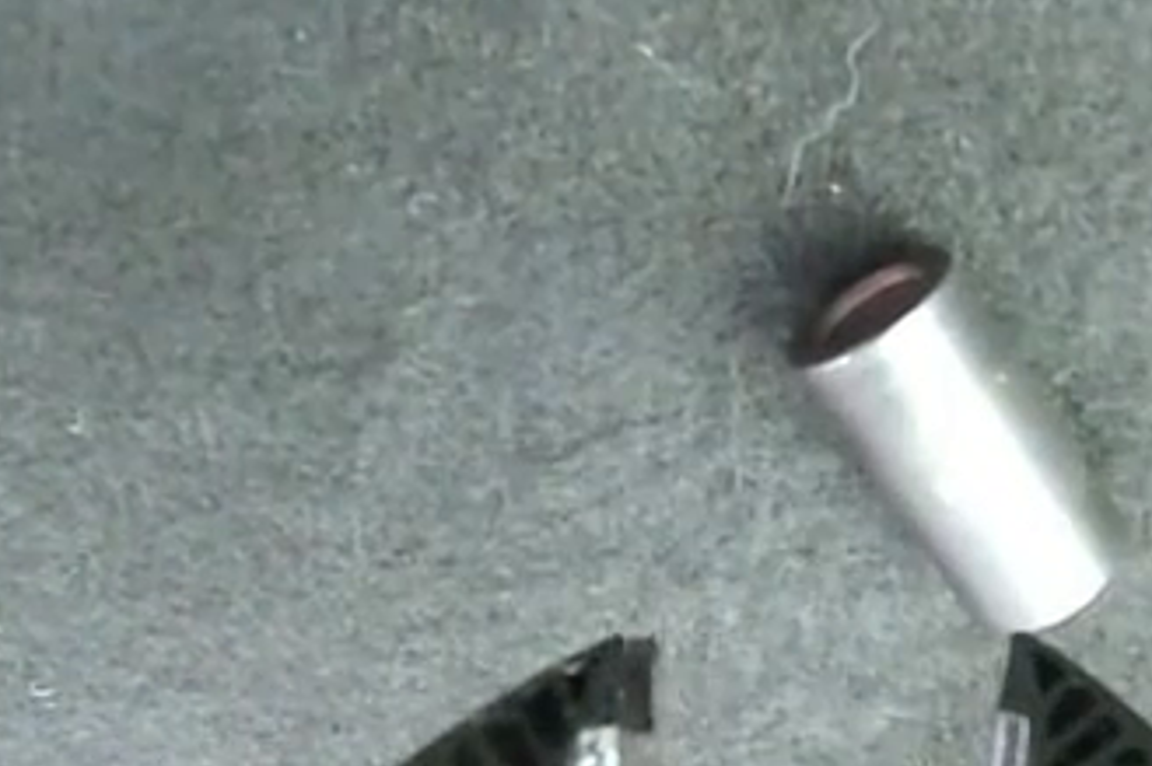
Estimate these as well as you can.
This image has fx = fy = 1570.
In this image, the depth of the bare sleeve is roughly 6 inches.
